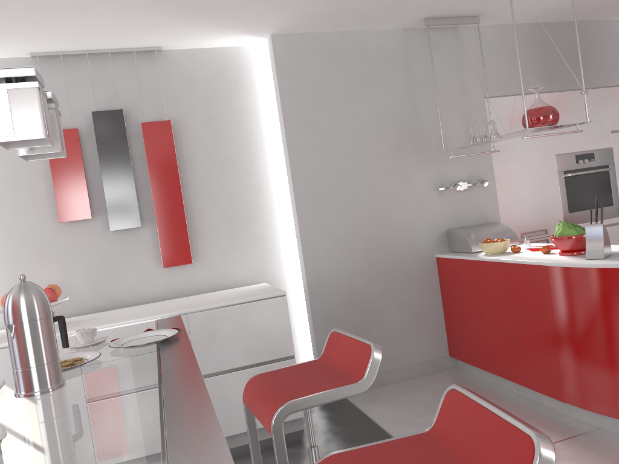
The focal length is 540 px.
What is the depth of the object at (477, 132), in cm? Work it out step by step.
Edge pixels: (475, 124), (475, 143)
True size ≈ 13.3 cm
Size in the image = 143 - 124 = 19 px
Depth = focal length · true size / size in the image = 540 · 13.3 / 19 = 378.0 cm
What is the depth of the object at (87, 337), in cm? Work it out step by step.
Edge pixels: (75, 334), (96, 334)
True size ≈ 6.9 cm
Size in the image = 96 - 75 = 21 px
Depth = focal length · true size / size in the image = 540 · 6.9 / 21 = 177.4 cm
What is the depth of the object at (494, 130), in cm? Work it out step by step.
Edge pixels: (492, 120), (491, 139)
True size ≈ 12.9 cm
Size in the image = √((492 - 491)² + (139 - 120)²) = 19 px
Depth = focal length · true size / size in the image = 540 · 12.9 / 19 = 366.6 cm
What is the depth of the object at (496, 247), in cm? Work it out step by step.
Edge pixels: (479, 246), (510, 242)
True size ≈ 20.9 cm
Size in the image = √((510 - 479)² + (246 - 242)²) = 31 px
Depth = focal length · true size / size in the image = 540 · 20.9 / 31 = 364.1 cm
